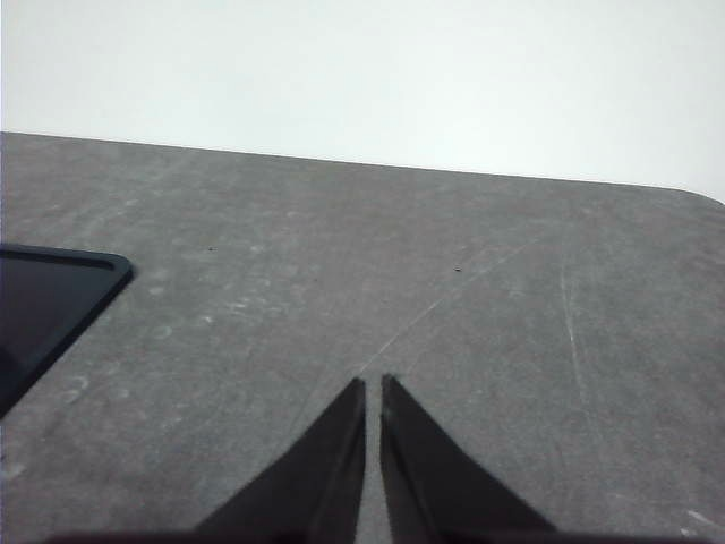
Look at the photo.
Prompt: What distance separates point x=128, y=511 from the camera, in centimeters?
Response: 24cm from the camera.

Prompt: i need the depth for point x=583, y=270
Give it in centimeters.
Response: Around 48cm.

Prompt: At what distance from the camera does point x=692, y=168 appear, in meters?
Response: About 0.68m.

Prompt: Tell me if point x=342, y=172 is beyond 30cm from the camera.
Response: yes

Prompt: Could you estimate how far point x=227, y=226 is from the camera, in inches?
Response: Point x=227, y=226 sits about 20in away.

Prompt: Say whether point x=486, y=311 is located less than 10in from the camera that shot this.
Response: no

